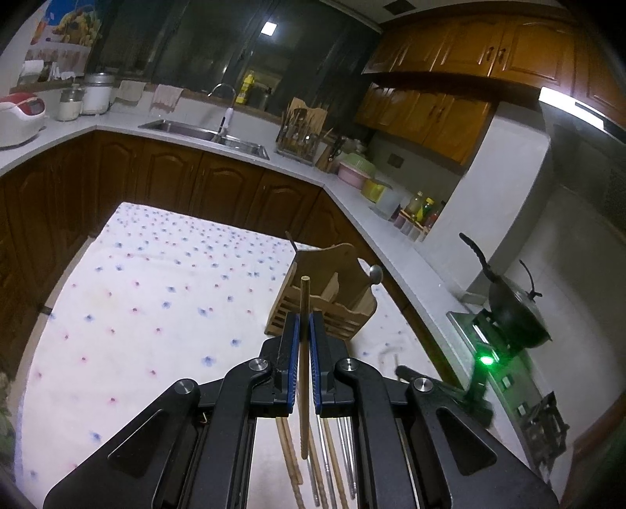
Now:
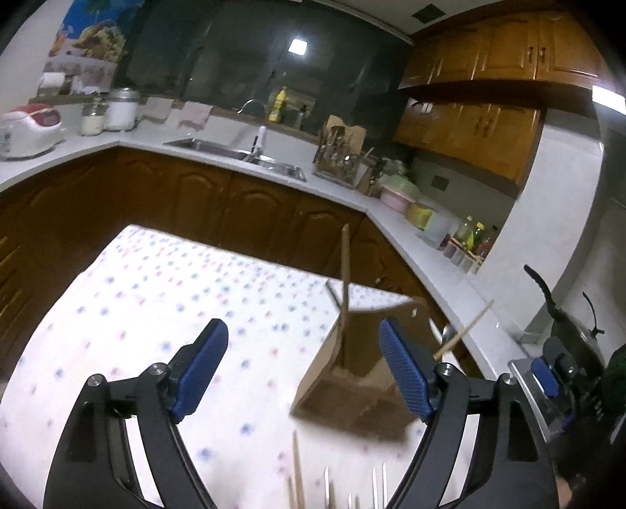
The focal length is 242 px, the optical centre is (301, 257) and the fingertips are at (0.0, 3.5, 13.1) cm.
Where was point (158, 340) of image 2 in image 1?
[164, 285]
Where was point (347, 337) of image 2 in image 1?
[301, 266]
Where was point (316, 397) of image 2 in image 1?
[282, 316]
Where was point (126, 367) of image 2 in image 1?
[143, 307]
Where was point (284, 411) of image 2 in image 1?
[261, 330]
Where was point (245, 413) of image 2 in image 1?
[233, 331]
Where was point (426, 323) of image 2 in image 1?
[355, 259]
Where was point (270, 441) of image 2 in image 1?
[253, 349]
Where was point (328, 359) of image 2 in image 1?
[287, 281]
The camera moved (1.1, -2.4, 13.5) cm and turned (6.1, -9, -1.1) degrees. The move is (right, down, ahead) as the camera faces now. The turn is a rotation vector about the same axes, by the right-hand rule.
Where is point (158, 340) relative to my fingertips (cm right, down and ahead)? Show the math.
In image 1: (164, 285)
Lens distortion: too large to triangulate
Estimated depth ≈ 27.1 cm
Right of the camera ≈ -19.3 cm
Down from the camera ≈ 11.2 cm
From the fingertips = (right, down, depth) − fingertips = (-19.3, 11.2, 27.1) − (0.0, 3.5, 13.1) = (-19.3, 7.7, 14.0) cm
If I closed now, would that point be between the fingertips? no
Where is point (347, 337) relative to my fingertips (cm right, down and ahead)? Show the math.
In image 1: (301, 266)
Lens distortion: too large to triangulate
Estimated depth ≈ 24.1 cm
Right of the camera ≈ 4.8 cm
Down from the camera ≈ 8.4 cm
From the fingertips = (right, down, depth) − fingertips = (4.8, 8.4, 24.1) − (0.0, 3.5, 13.1) = (4.8, 4.9, 11.0) cm
If I closed now, would that point be between the fingertips? no
